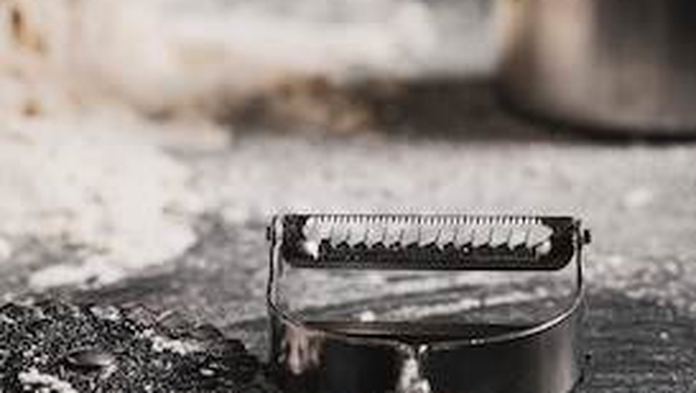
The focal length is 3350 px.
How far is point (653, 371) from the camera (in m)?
0.702
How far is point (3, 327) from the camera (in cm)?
68.7
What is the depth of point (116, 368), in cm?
66.9
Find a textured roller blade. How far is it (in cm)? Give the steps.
Pixel: (427, 241)
Edge pixels: (271, 236), (580, 243)
Apparent span = √((580 − 271)² + (243 − 236)²) = 309 px
Actual span ≈ 6.5 cm
Distance = focal length × actual span / apparent span = 3350 × 6.5 / 309 = 70.5 cm
